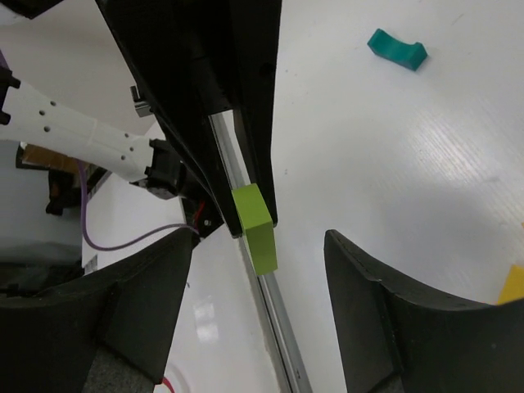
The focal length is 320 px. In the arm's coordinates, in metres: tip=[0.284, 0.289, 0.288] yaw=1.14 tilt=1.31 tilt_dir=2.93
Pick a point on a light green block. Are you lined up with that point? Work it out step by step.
Light green block: pixel (254, 213)
Going straight down, the gripper lands at: (256, 235)
Gap right in the image ≈ 0.002 m
Gap up in the image ≈ 0.010 m
Image right, in the arm's axes = (cos(yaw), sin(yaw)) = (cos(1.14), sin(1.14)) = (0.418, 0.909)
Image up, in the arm's axes = (-sin(yaw), cos(yaw)) = (-0.909, 0.418)
Move = gap right · image right + gap up · image up = 0.002 · (0.418, 0.909) + 0.010 · (-0.909, 0.418) = (-0.008, 0.006) m
Target = tip + move = (0.284, 0.289) + (-0.008, 0.006) = (0.276, 0.295) m
Length of the move = √((-0.008)² + 0.006²) = 0.010 m
Lined up (within 0.02 m)? 0.010 < 0.02, so yes
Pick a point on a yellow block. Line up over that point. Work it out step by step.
Yellow block: pixel (512, 292)
Going straight down, the gripper lands at: (256, 235)
Gap right in the image ≈ 0.077 m
Gap up in the image ≈ -0.016 m
Image right, in the arm's axes = (cos(yaw), sin(yaw)) = (cos(1.14), sin(1.14)) = (0.418, 0.909)
Image up, in the arm's axes = (-sin(yaw), cos(yaw)) = (-0.909, 0.418)
Move = gap right · image right + gap up · image up = 0.077 · (0.418, 0.909) + (-0.016) · (-0.909, 0.418) = (0.047, 0.063) m
Target = tip + move = (0.284, 0.289) + (0.047, 0.063) = (0.331, 0.352) m
Length of the move = √(0.047² + 0.063²) = 0.079 m
Lined up to begin with (within 0.02 m)? 0.079 ≥ 0.02, so no
